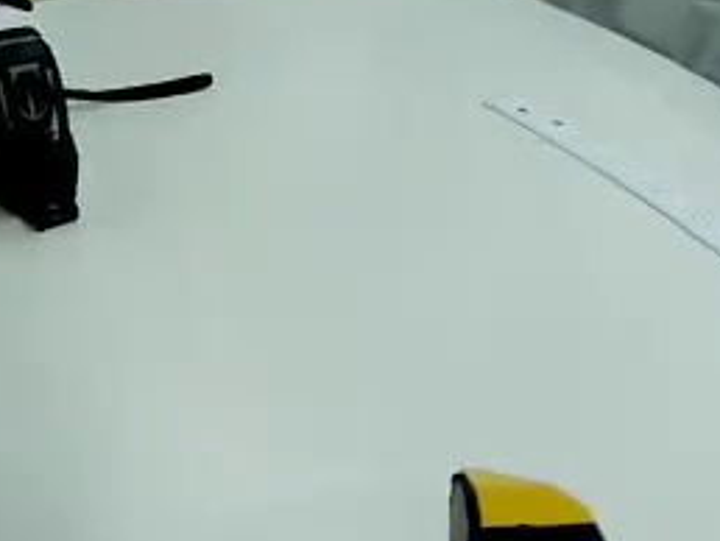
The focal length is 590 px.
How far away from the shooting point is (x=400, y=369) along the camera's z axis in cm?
25.0

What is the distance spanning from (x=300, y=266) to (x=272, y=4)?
1.580 feet

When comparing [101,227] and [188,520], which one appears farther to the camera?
[101,227]

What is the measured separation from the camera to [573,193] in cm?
40.6

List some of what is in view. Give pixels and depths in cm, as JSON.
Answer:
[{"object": "tape measure", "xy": [26, 126], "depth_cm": 24.5}]

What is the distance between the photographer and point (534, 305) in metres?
0.301

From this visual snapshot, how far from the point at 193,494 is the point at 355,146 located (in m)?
0.269

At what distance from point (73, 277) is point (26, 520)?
0.123 m

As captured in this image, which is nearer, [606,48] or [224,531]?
[224,531]

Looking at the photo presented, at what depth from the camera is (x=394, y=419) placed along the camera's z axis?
0.228 metres

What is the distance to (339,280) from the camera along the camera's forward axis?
285 millimetres

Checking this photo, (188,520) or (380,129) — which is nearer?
(188,520)

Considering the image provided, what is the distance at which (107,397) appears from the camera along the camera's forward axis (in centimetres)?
20.3

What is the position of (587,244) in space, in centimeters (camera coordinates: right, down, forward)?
(14.6, -1.3, 35.7)

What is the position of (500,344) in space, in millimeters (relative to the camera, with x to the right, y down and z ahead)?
(68, 35, 274)

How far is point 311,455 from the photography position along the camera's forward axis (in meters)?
0.208

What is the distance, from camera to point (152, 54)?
0.463 metres

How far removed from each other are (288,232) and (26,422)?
16.5 cm
